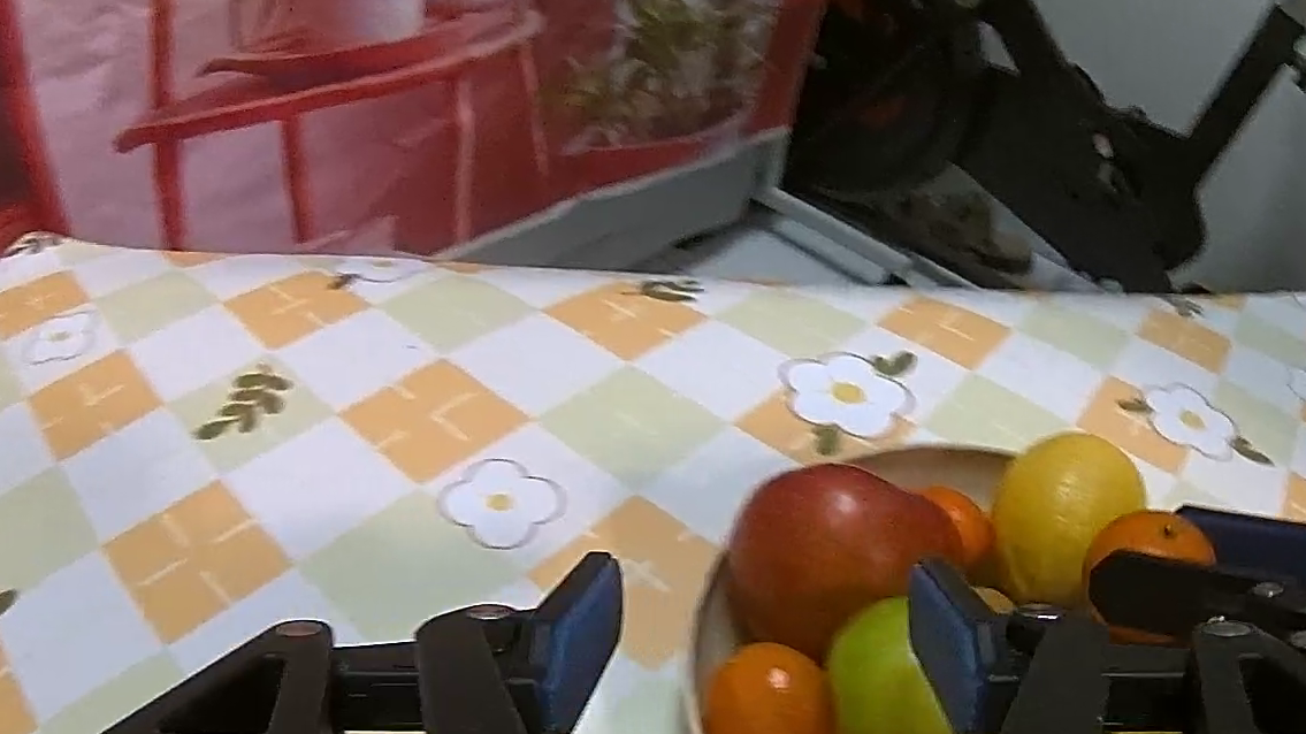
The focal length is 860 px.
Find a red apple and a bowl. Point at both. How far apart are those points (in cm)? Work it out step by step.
Red apple: pixel (825, 540), depth ≈ 22.6 cm
Bowl: pixel (710, 639), depth ≈ 23.8 cm
Gap across the image ≈ 4.5 cm
Depth gap = 23.8 - 22.6 = 1.2 cm
Distance = √(gap across the image² + depth gap²) = √(4.5² + 1.2²) = 4.7 cm
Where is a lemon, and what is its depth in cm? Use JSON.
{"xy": [1068, 488], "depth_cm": 26.1}
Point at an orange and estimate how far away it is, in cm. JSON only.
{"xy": [768, 711], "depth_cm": 20.3}
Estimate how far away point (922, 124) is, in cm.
127.8
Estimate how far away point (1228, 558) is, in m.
0.21
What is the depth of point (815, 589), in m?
0.22
